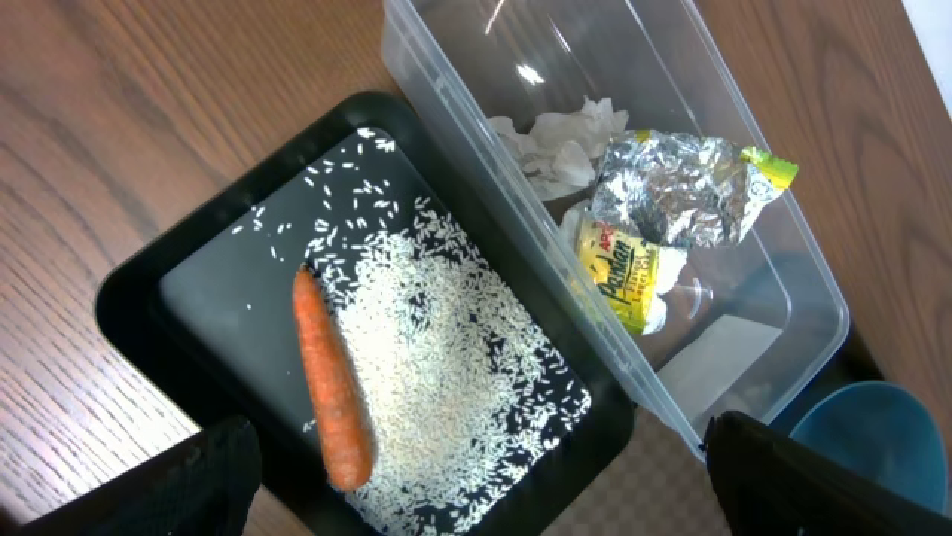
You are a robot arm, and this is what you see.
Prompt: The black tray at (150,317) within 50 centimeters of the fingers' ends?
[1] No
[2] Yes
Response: [2]

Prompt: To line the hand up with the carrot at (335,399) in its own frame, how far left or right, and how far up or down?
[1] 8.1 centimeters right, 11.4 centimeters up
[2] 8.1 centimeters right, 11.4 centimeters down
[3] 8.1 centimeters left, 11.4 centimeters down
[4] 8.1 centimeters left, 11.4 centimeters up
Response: [3]

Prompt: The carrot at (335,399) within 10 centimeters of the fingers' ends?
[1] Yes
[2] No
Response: [2]

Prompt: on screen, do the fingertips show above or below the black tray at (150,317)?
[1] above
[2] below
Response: [2]

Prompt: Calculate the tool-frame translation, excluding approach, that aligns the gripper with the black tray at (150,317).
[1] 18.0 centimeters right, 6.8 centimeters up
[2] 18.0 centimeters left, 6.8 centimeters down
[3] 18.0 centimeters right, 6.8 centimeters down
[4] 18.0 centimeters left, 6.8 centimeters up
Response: [2]

